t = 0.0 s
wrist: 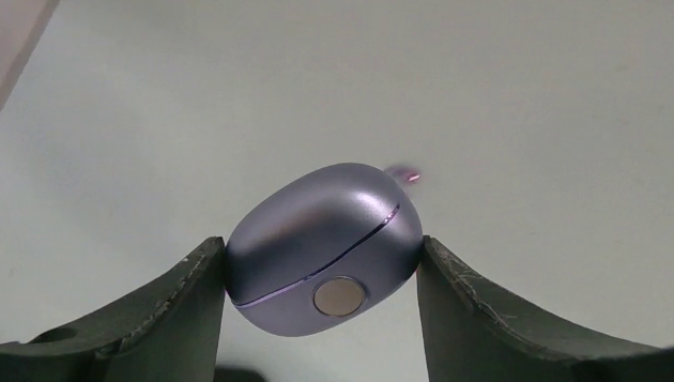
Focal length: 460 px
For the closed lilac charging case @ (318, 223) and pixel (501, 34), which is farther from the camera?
Pixel (501, 34).
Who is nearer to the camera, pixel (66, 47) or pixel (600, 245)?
Pixel (600, 245).
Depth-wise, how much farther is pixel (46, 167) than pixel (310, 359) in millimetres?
77 millimetres.
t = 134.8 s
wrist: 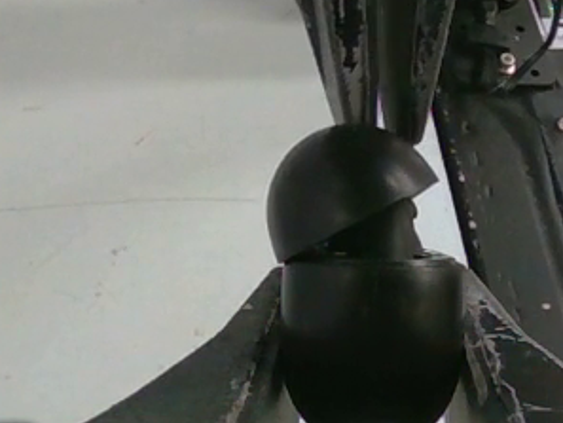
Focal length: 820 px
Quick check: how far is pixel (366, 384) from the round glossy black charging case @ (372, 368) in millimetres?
2 millimetres.
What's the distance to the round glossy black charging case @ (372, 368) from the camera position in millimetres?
99 millimetres.
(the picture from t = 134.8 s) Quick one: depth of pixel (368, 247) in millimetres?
106 millimetres.
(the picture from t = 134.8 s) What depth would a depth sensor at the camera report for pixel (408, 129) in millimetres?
145 millimetres.
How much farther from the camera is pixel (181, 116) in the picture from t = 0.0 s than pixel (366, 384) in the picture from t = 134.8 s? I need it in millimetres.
311 millimetres.
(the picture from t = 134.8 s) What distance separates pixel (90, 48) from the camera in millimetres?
503 millimetres.
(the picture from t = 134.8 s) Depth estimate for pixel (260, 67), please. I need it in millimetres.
507 millimetres.
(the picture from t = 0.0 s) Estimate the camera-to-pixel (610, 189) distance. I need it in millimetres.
320 millimetres.
